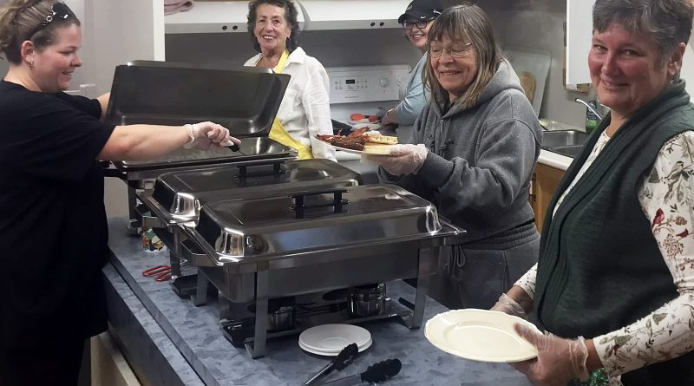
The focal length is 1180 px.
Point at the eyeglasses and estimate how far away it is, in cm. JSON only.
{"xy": [451, 50], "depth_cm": 303.9}
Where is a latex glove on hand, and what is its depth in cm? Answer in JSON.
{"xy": [402, 159], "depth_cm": 292.5}
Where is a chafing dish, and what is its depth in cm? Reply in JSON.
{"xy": [314, 247], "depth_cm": 250.6}
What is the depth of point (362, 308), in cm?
273.0
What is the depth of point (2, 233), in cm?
310.2
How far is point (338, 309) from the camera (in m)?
2.760
